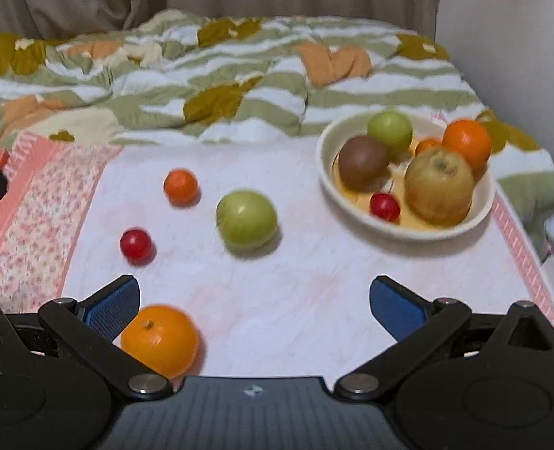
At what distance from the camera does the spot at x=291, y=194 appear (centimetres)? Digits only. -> 38.1
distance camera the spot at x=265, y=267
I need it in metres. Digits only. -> 0.324
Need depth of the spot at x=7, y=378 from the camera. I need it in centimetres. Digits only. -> 4.7
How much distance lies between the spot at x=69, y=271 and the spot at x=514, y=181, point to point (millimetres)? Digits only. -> 673
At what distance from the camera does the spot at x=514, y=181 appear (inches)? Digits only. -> 21.1
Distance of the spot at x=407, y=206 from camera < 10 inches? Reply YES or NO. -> NO
